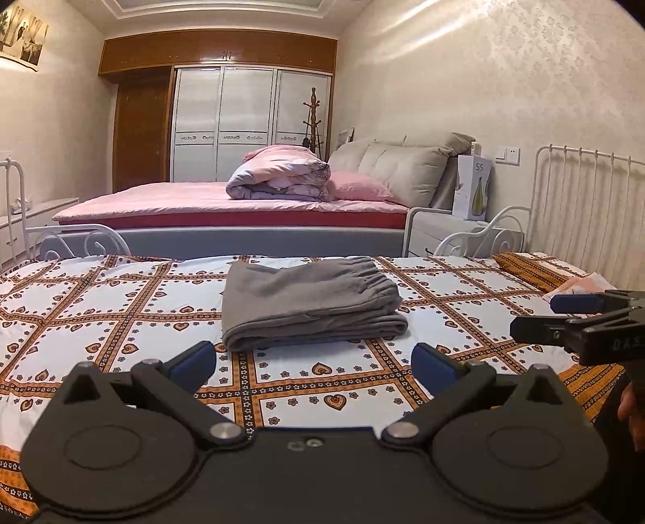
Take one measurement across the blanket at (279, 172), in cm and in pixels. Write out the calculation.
True size ≈ 48.7 cm
Edge pixels: (235, 171), (330, 174)
Apparent size = √((330 - 235)² + (174 - 171)²) = 95 px
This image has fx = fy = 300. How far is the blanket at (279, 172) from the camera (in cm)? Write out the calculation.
Depth = focal length · true size / apparent size = 300 · 48.7 / 95 = 153.8 cm
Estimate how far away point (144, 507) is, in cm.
3.4
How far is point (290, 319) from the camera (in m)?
0.41
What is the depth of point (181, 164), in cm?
340.8
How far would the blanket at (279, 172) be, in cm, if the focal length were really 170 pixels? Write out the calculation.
Depth = focal length · true size / apparent size = 170 · 48.7 / 95 = 87.1 cm
